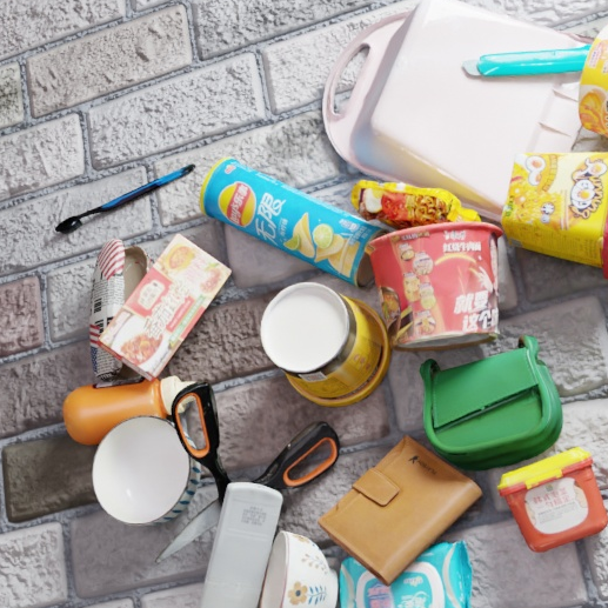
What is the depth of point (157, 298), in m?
1.169
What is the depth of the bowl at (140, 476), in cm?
115.4
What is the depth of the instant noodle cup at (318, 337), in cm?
110.5
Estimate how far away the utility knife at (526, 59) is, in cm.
111.9
